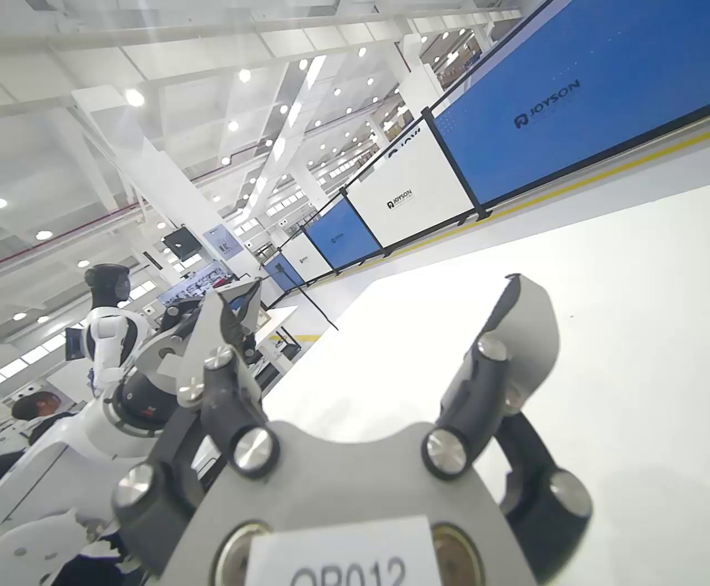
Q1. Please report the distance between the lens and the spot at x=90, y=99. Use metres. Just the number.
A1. 3.575

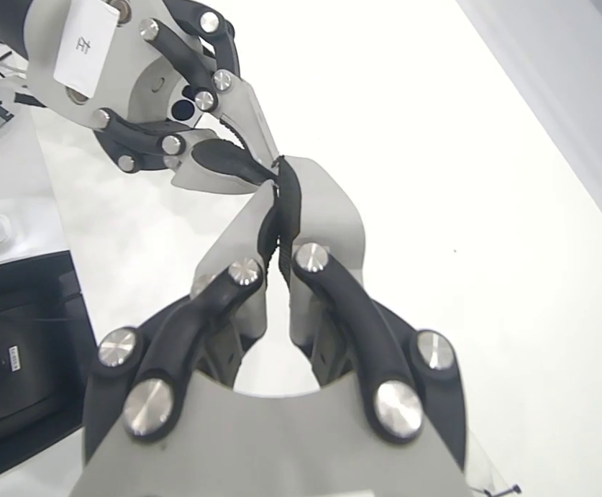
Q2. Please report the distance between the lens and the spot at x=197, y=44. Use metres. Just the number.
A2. 0.128

